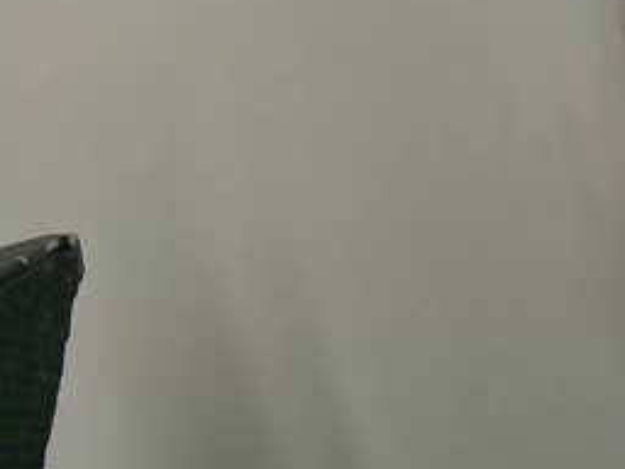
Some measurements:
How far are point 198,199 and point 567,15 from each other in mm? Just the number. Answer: 87
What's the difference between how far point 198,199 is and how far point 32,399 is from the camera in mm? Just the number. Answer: 88
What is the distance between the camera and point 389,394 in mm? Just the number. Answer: 166
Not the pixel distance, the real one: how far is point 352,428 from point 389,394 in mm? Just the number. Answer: 9
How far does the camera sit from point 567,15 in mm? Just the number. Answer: 201
